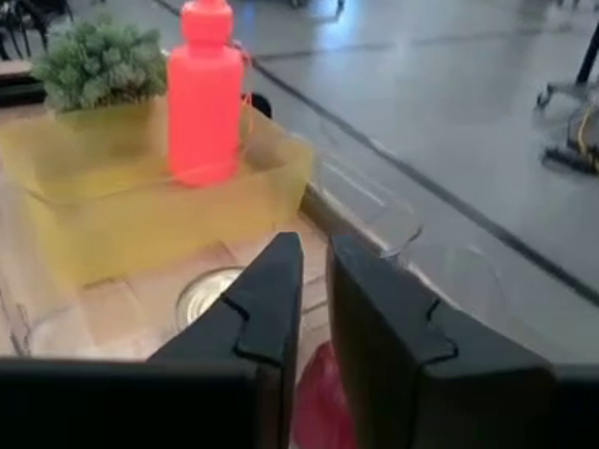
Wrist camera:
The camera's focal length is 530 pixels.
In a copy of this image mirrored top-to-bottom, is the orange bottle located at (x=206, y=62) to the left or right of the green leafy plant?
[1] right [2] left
[1]
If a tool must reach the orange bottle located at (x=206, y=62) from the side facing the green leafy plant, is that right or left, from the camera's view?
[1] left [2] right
[1]
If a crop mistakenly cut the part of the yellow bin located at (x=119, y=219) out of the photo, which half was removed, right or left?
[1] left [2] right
[1]
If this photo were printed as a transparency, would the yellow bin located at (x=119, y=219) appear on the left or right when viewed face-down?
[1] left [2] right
[2]
